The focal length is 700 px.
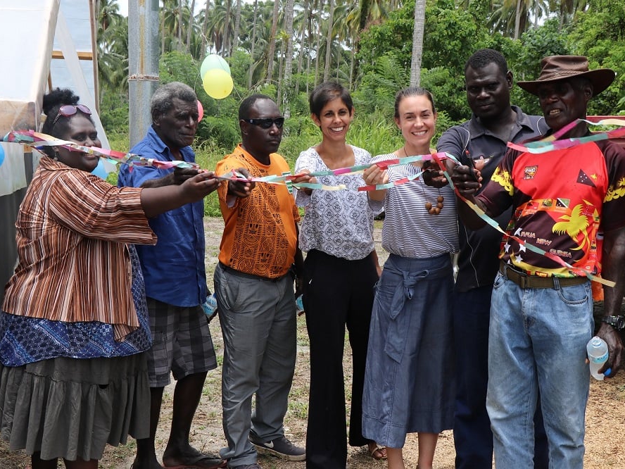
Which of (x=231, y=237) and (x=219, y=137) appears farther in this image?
(x=219, y=137)

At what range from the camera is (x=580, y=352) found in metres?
2.83

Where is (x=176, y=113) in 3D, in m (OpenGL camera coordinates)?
(-0.72, 0.64, -3.69)

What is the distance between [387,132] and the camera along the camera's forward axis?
51.4ft

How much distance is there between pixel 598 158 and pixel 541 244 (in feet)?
1.37

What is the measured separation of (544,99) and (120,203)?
5.96 feet

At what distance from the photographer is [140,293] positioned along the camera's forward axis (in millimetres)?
3250

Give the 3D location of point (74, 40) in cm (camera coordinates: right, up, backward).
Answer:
(-259, 211, -764)

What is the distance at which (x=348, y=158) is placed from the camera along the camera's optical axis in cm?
390

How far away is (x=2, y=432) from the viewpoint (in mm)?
2990

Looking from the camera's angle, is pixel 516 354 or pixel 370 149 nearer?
pixel 516 354

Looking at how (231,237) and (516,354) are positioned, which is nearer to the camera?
(516,354)

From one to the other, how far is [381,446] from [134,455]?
147 centimetres

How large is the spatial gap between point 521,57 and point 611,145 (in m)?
16.5

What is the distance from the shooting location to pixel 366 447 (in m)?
4.32

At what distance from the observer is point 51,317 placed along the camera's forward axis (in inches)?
115

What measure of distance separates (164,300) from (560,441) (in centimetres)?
202

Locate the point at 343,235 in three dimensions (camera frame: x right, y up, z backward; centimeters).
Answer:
(17, -1, -372)

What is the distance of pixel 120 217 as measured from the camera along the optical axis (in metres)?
2.88

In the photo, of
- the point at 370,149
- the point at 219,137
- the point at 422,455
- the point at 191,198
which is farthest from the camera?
the point at 219,137

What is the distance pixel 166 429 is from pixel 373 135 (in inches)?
446

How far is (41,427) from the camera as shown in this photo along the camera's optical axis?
2.96 meters

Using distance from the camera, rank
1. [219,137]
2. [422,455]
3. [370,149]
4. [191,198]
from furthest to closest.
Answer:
[219,137] > [370,149] > [422,455] > [191,198]
